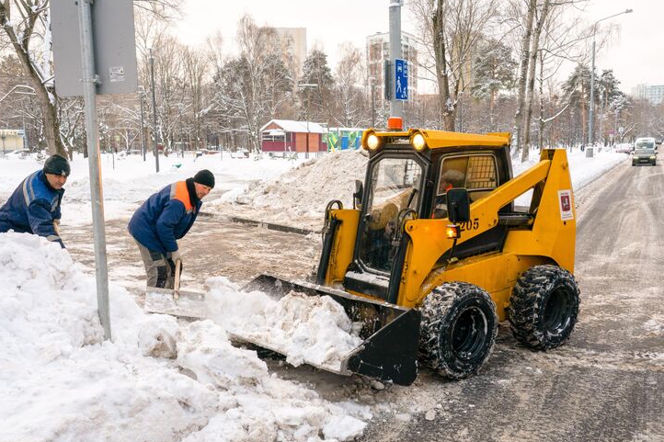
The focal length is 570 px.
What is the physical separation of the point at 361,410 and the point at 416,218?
66.0 inches

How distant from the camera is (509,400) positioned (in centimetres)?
444

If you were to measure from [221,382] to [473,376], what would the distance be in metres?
2.14

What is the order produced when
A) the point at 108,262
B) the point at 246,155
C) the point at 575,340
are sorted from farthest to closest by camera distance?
the point at 246,155 > the point at 108,262 > the point at 575,340

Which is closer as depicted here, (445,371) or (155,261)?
(445,371)

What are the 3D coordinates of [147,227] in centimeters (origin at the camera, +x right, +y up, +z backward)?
(-187, -7, -579)

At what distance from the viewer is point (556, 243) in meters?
5.69

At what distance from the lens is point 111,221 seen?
14516 millimetres

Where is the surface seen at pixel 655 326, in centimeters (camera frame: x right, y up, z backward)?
(347, -114, -620)

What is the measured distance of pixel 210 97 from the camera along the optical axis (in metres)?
65.8

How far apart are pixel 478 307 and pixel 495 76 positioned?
190 feet

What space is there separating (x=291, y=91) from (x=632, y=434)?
217 feet

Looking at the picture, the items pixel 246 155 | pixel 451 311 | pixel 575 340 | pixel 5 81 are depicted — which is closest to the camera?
pixel 451 311

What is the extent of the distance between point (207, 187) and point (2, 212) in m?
1.86

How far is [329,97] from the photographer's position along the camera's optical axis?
64.9 m

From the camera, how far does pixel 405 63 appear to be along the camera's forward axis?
10.7 m

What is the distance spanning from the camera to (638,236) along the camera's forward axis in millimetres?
11749

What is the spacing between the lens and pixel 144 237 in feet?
19.0

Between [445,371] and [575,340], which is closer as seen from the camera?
[445,371]

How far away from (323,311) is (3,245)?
2.40 m

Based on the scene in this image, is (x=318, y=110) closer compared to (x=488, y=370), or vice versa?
(x=488, y=370)

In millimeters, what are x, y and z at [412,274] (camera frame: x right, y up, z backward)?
(659, -437, -4711)

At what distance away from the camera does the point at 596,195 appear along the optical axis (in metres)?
19.4
